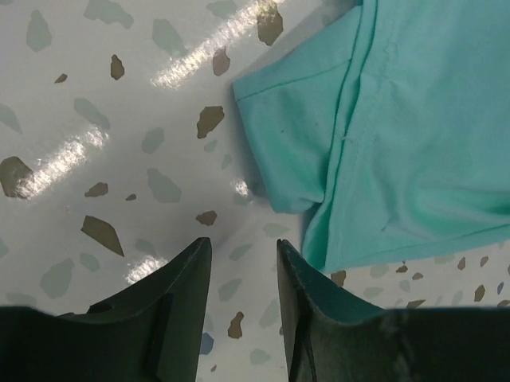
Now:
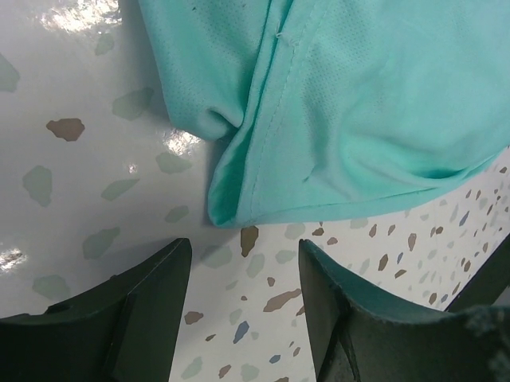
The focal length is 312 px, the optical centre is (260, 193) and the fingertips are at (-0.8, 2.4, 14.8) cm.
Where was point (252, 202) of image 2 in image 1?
[338, 254]
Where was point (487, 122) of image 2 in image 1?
out of view
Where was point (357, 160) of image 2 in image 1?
[431, 209]
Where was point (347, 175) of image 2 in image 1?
[422, 222]
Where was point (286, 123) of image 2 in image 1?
[359, 193]
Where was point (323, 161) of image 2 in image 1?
[396, 215]
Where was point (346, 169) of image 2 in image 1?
[421, 216]
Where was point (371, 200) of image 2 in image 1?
[452, 238]
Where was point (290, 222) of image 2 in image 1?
[373, 264]
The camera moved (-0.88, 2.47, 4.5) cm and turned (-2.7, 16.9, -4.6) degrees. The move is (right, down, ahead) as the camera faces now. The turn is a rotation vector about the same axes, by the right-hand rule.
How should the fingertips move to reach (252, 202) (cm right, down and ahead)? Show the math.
Match in image 1: (338, 254)
Lens distortion: small
Without the rotation = (338, 254) rotated by (2.7, -16.9, 4.6) degrees = (240, 240)
Parallax in y = 240 - 202 = 38 px
Pixels from centre = 240 - 193 = 47 px
Depth = (focal length * move down - pixels from centre * move ahead) / parallax = (312 * 2.47 - 47 * 4.5) / 38 = (770.64 - 211.5) / 38 = 559.14 / 38 = 14.7 cm
Right of the camera = (x - centre x) * depth / focal length = (252 - 260) * 14.7 / 312 = -0.4 cm
Down from the camera = (y - centre y) * depth / focal length = (202 - 193) * 14.7 / 312 = 0.4 cm
From the fingertips = (right, down, depth) - fingertips = (-0.4, 0.4, 14.7) - (-0.8, 2.4, 14.8) = (0.4, -2.0, -0.1) cm
Is that point where the fingertips would close? maybe
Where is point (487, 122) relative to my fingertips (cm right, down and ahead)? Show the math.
Match in image 1: out of view, so can't triangulate
Depth ~ 19.3 cm
Right of the camera ~ 14.3 cm
Down from the camera ~ -4.5 cm
From the fingertips = (right, down, depth) - fingertips = (14.3, -4.5, 19.3) - (-0.8, 2.4, 14.8) = (15.1, -6.9, 4.5) cm
Is that point where the fingertips would close? no
